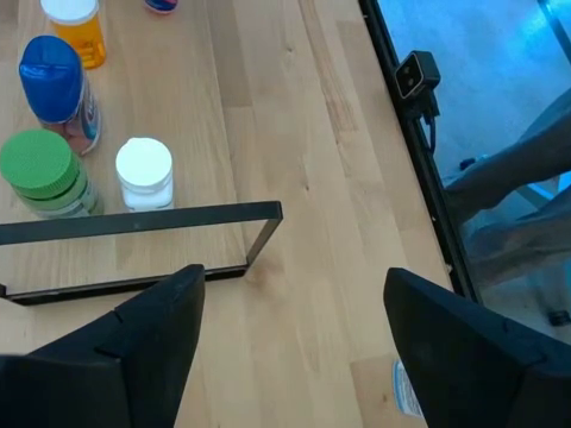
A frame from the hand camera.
camera-to-pixel (208, 409) distance	0.338 m
pixel (56, 337) depth value	0.327 m
pixel (265, 313) distance from viewpoint	0.382 m
sensor-to-pixel (193, 99) distance	0.399 m
pixel (338, 96) vs pixel (441, 153) nearer	pixel (338, 96)
pixel (353, 410) distance to camera	0.369 m
spatial distance pixel (56, 337) to pixel (353, 410)	0.283 m
